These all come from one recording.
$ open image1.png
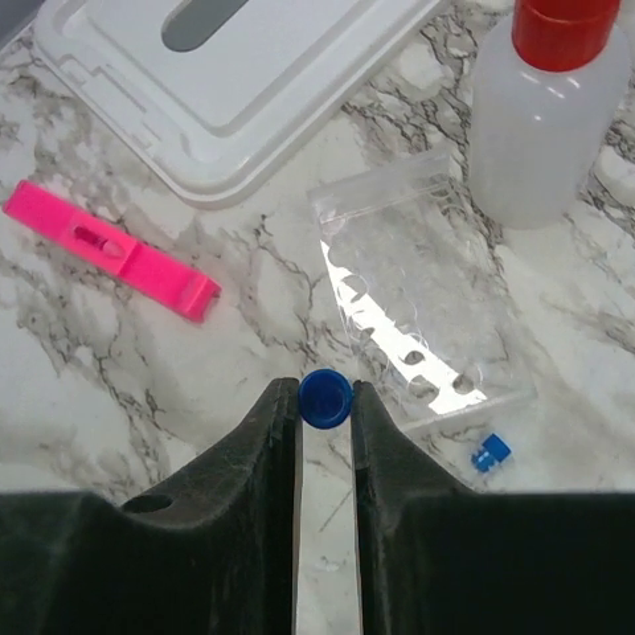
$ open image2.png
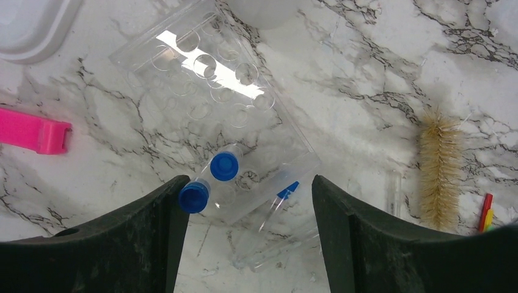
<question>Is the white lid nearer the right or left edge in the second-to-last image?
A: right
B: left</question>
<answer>B</answer>
